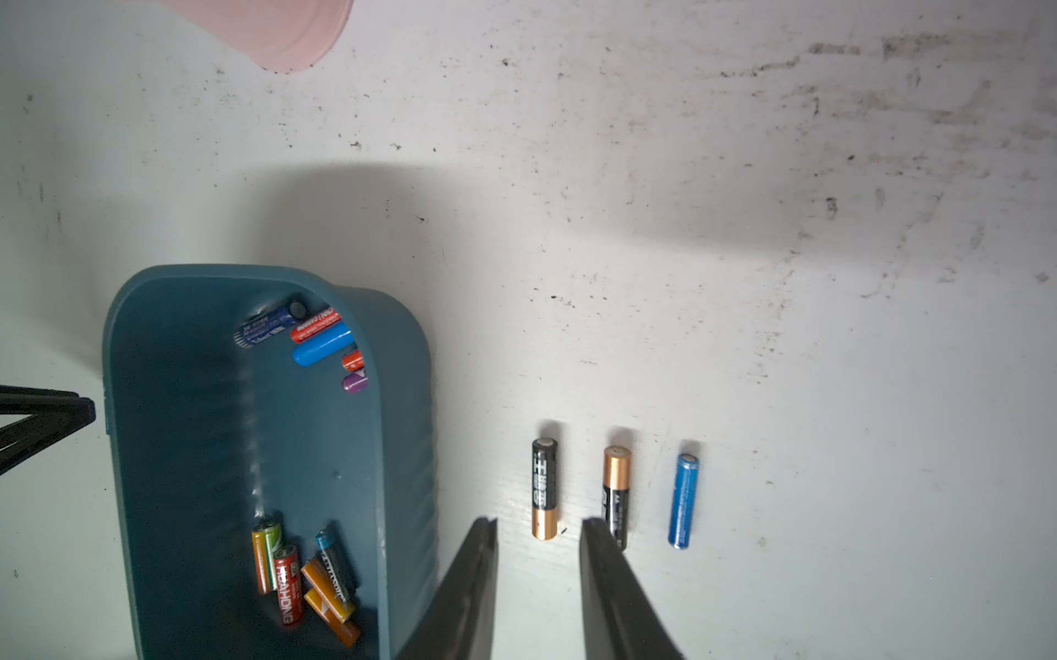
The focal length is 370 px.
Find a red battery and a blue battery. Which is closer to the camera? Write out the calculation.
Red battery: at (288, 567), depth ≈ 24.4 cm
Blue battery: at (688, 463), depth ≈ 17.9 cm
Comparison: 17.9 < 24.4
Closer to the camera: blue battery
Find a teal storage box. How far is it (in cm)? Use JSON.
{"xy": [244, 436], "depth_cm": 24.8}
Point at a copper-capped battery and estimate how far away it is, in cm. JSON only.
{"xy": [618, 455], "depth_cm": 18.6}
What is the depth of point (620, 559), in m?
0.077
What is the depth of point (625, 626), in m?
0.061
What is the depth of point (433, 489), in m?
0.224
